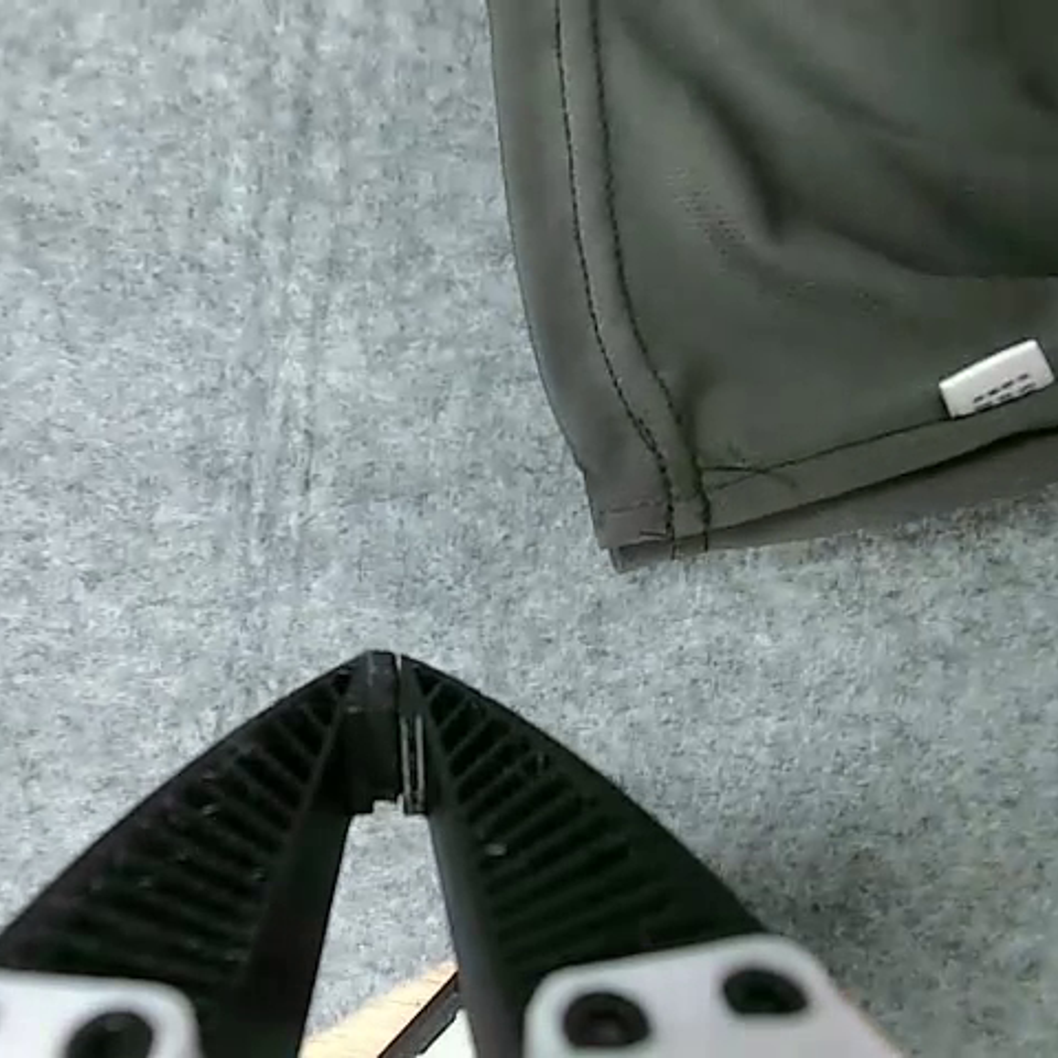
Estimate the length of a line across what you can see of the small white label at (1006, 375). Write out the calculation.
Real size ≈ 2.0 cm
Edges: (944, 400), (1046, 359)
Size in the image = √((1046 − 944)² + (400 − 359)²) = 110 px
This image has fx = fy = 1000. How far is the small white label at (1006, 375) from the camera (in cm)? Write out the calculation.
Distance from the camera = focal length × real size ÷ size in the image = 1000 × 2.0 ÷ 110 = 18.2 cm
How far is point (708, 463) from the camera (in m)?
0.196
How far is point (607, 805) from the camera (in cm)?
10.0
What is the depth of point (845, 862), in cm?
21.6
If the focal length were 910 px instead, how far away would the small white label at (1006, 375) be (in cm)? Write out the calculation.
Distance from the camera = focal length × real size ÷ size in the image = 910 × 2.0 ÷ 110 = 16.5 cm
